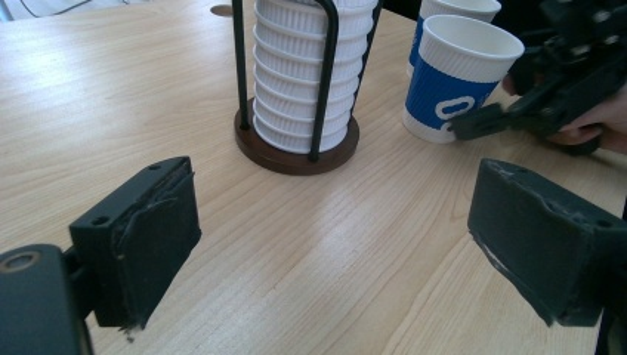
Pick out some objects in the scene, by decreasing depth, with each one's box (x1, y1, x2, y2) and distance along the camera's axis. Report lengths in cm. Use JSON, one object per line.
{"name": "black metal cup holder", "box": [232, 0, 383, 175], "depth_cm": 25.0}
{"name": "white cup stack", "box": [253, 0, 379, 154], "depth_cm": 19.1}

